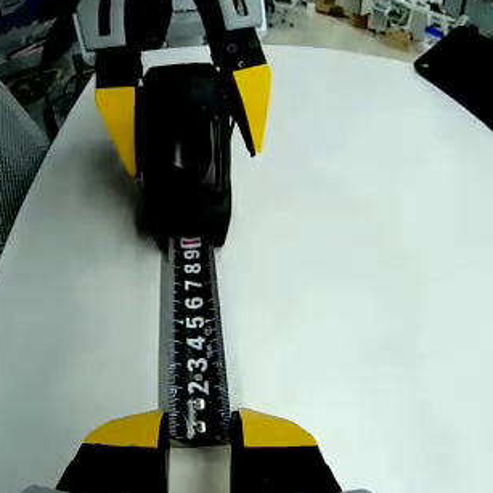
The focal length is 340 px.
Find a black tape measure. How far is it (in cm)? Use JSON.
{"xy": [199, 394], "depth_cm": 11.9}
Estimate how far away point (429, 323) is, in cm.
14.6
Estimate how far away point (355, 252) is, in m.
0.180
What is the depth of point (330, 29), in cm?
287.7
